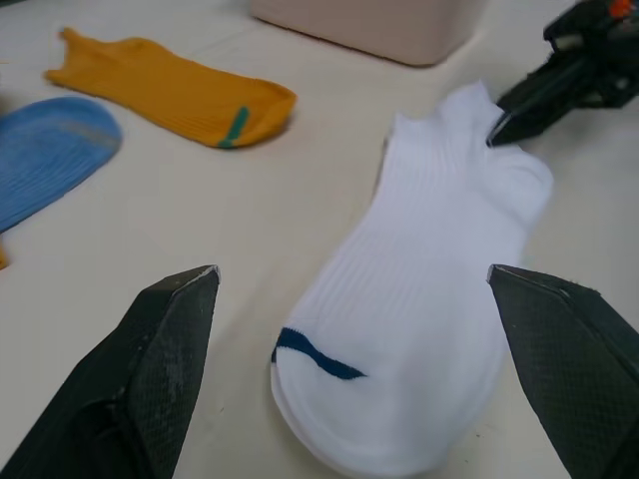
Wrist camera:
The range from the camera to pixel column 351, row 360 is fifteen centimetres.
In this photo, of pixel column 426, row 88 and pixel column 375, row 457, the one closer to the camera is pixel column 375, row 457.
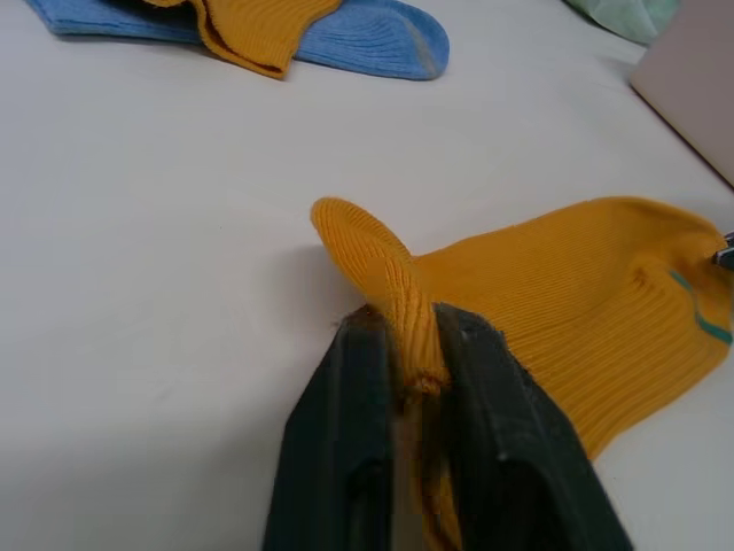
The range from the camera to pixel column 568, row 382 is thirteen centimetres.
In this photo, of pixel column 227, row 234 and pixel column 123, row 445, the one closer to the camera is pixel column 123, row 445.
